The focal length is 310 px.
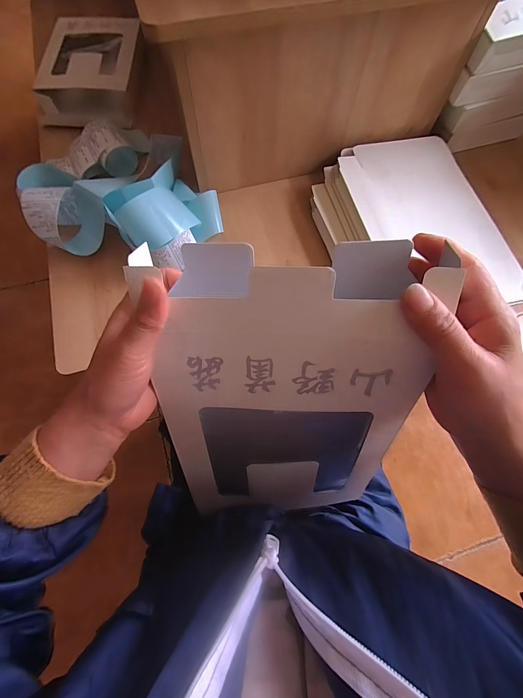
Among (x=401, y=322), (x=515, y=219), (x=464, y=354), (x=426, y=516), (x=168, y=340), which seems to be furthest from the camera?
(x=426, y=516)

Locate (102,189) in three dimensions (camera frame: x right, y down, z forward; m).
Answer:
(-0.290, -0.291, 0.564)

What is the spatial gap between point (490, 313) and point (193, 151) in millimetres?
587

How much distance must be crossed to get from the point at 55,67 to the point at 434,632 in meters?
1.150

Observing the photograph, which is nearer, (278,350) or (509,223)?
(278,350)

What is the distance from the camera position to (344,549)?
236 millimetres

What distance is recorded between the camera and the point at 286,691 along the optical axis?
0.163 m

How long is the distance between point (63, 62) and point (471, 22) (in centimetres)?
85.7

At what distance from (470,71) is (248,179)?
1.451 feet

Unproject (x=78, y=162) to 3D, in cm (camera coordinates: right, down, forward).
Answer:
(-39.2, -39.9, 66.0)

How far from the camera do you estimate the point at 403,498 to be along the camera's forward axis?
3.013 feet

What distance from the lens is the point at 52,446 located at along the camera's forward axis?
0.214m

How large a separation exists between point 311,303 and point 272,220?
52.0cm

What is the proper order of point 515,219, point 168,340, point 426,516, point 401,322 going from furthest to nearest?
point 426,516, point 515,219, point 168,340, point 401,322

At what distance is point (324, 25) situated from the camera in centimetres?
44.1

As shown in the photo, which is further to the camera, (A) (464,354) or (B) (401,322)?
(B) (401,322)

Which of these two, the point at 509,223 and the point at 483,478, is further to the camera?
the point at 509,223

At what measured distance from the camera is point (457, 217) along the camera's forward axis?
0.596 meters

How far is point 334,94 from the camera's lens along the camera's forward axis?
54.9 cm

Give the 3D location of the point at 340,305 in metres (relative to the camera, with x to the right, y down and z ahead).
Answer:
(0.051, -0.028, 0.201)

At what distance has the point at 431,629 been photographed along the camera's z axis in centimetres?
18.0

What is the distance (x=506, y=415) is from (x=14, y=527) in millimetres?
327

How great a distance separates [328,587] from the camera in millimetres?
207
